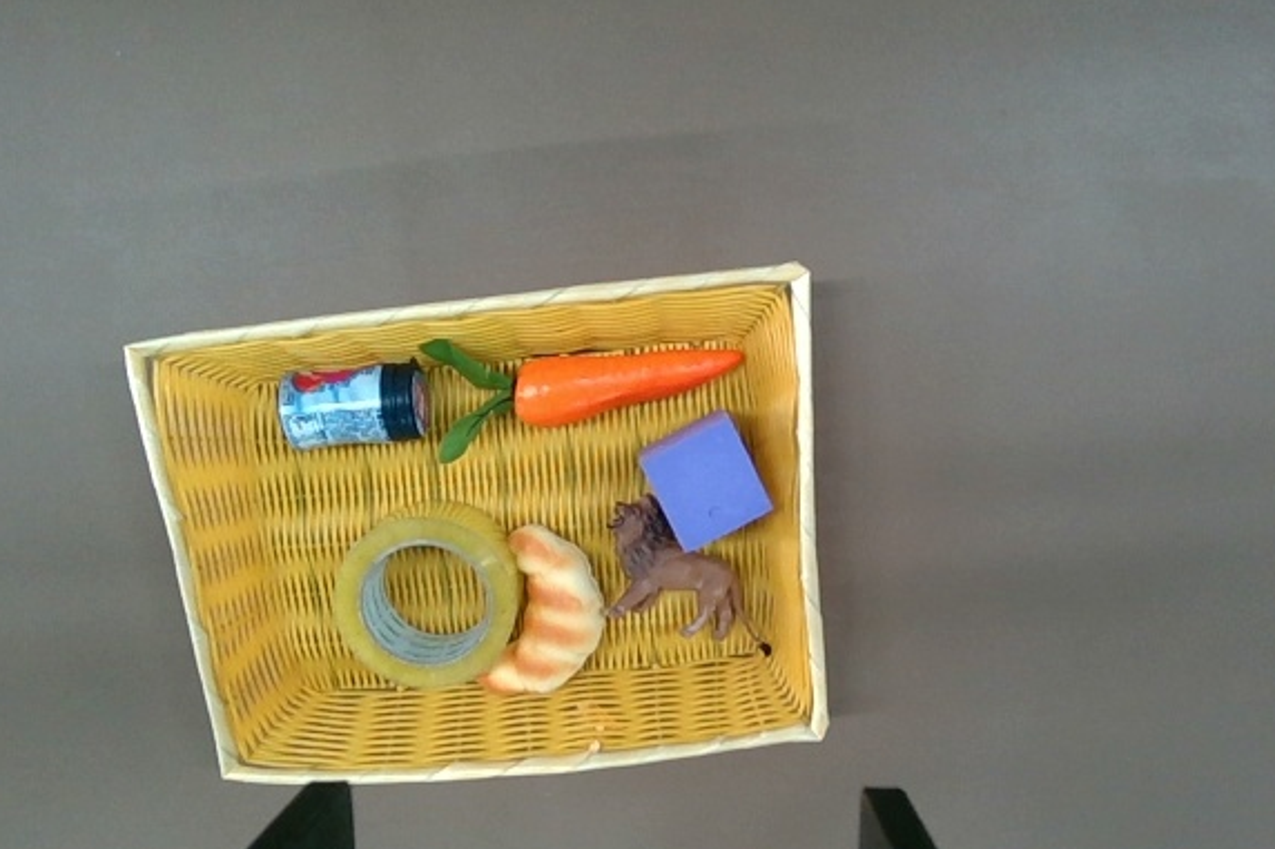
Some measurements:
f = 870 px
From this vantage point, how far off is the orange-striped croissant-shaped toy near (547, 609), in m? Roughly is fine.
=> Looks like 0.55 metres.
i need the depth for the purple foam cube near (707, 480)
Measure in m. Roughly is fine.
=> 0.51 metres, roughly.
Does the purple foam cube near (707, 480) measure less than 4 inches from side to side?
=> Yes
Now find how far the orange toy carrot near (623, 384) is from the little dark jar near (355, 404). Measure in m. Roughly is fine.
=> My estimate is 0.16 metres.
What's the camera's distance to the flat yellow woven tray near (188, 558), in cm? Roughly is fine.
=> The depth is 52 centimetres.
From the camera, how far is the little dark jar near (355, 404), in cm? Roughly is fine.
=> Estimated at 51 centimetres.
